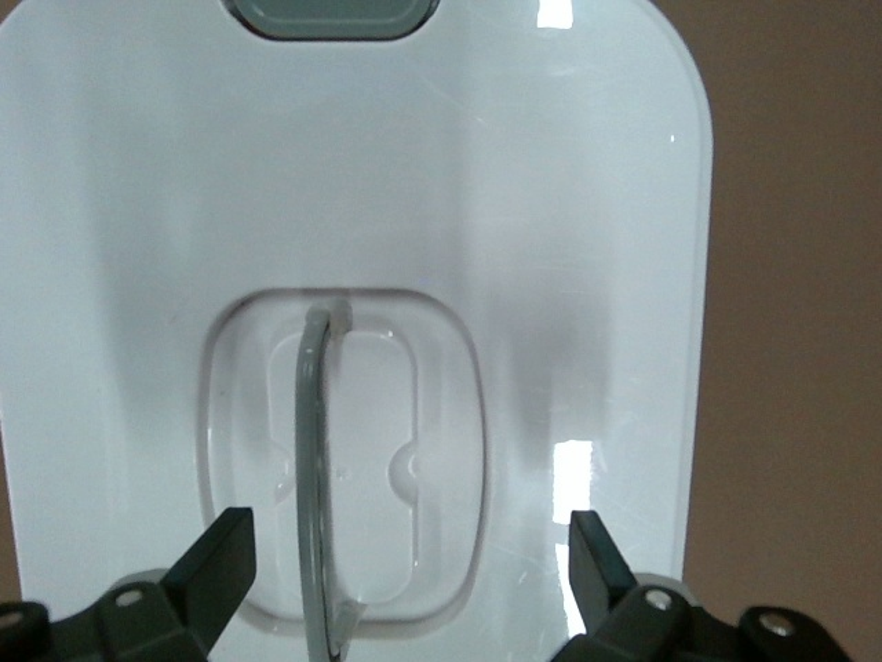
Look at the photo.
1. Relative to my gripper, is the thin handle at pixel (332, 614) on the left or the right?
left
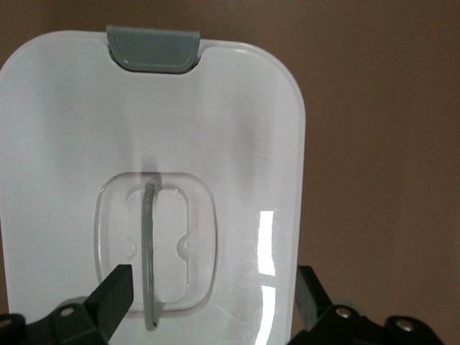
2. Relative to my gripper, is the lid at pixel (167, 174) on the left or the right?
left
